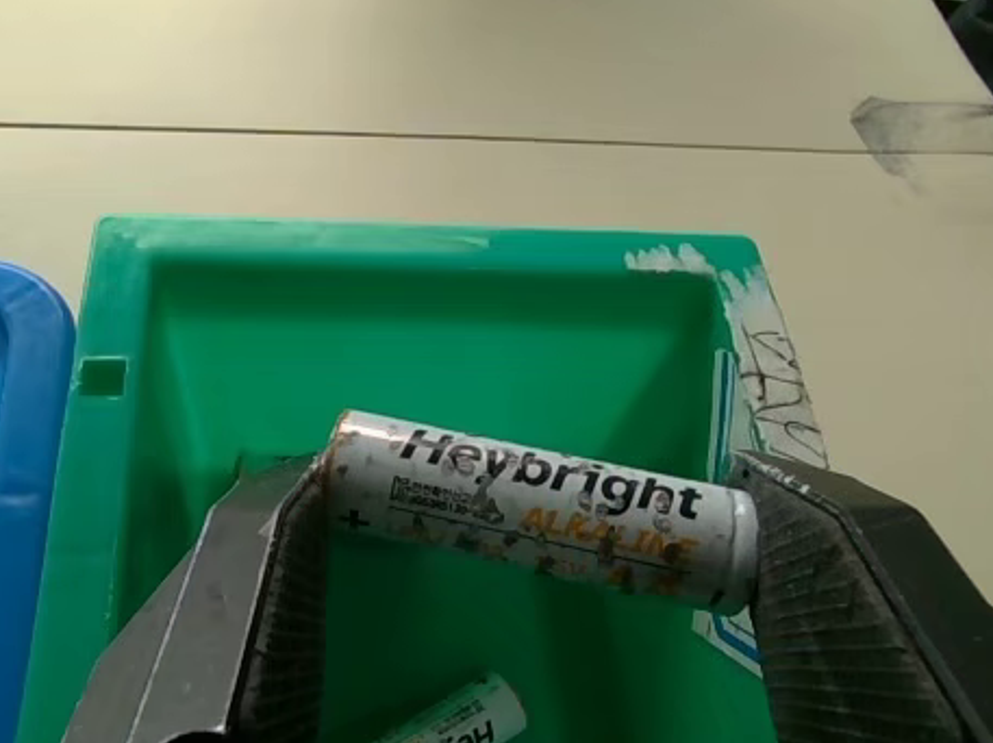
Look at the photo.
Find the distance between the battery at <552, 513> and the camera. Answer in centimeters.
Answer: around 9.5 cm
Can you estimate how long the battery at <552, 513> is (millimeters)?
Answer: around 48 mm
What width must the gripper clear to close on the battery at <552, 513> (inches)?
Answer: around 0.5 in
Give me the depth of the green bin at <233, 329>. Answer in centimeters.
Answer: around 15.8 cm
